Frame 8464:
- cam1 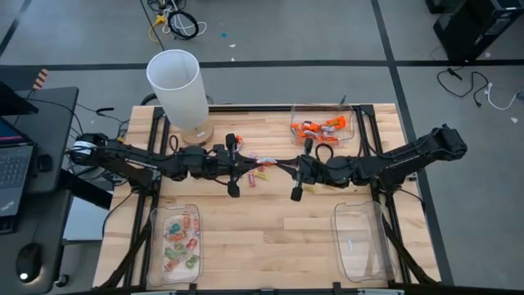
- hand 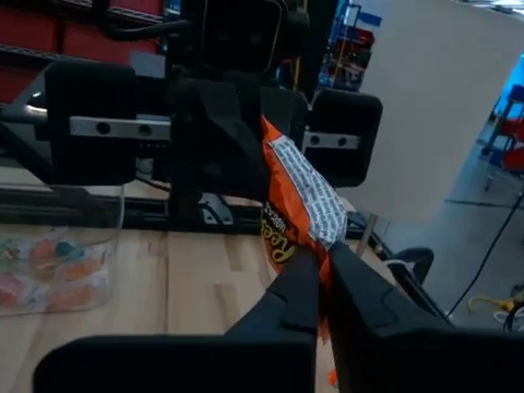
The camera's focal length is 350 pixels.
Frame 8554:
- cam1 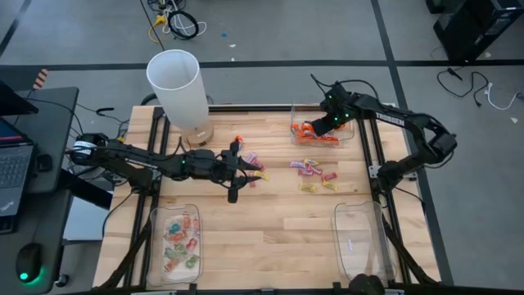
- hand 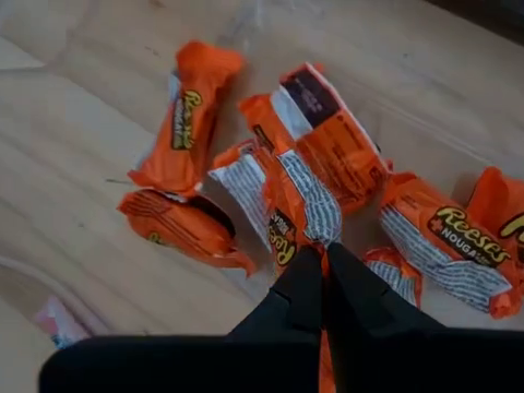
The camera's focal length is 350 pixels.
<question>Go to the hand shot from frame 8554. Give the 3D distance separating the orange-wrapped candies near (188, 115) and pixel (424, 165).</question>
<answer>117 mm</answer>
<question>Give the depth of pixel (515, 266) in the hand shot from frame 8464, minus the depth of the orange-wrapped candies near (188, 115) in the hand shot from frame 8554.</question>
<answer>2310 mm</answer>
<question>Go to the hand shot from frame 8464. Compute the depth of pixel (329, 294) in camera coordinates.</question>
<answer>86 mm</answer>
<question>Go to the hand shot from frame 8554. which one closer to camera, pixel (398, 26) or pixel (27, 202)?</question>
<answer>pixel (398, 26)</answer>
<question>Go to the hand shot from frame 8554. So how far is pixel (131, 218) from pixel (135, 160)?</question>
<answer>50 mm</answer>
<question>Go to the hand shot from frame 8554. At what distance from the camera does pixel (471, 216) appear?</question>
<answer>143 mm</answer>
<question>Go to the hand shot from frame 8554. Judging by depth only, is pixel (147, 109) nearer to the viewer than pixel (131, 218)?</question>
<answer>no</answer>
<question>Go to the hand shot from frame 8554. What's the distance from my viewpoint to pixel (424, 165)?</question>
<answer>169 mm</answer>
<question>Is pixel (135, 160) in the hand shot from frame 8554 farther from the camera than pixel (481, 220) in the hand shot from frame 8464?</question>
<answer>no</answer>
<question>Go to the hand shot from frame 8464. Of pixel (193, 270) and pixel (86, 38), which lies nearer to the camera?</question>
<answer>pixel (193, 270)</answer>
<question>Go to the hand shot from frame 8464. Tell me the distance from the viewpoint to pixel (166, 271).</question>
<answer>518 mm</answer>
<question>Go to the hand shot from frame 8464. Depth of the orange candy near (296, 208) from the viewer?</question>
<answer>115 mm</answer>
